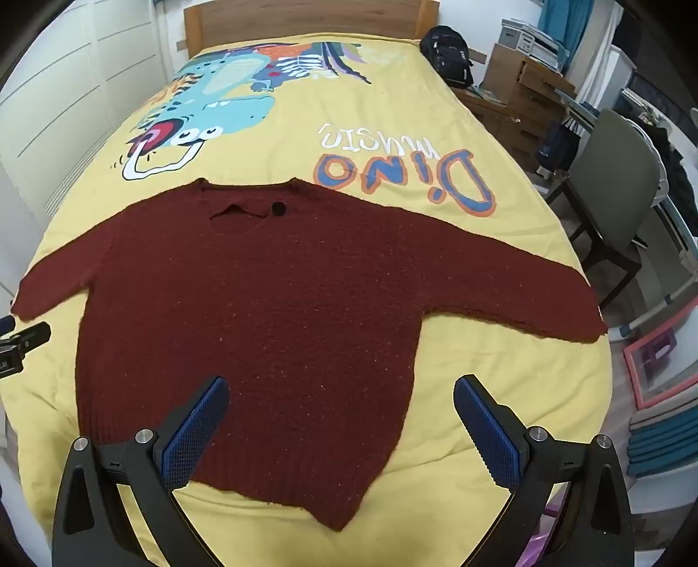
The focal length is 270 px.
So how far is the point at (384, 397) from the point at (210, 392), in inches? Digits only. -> 9
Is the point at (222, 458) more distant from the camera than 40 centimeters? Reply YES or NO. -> NO
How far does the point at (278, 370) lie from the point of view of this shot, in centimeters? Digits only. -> 29
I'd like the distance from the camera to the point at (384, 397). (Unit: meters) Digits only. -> 0.28
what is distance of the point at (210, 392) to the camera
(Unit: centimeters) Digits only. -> 9
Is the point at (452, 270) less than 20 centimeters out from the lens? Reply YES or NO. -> NO
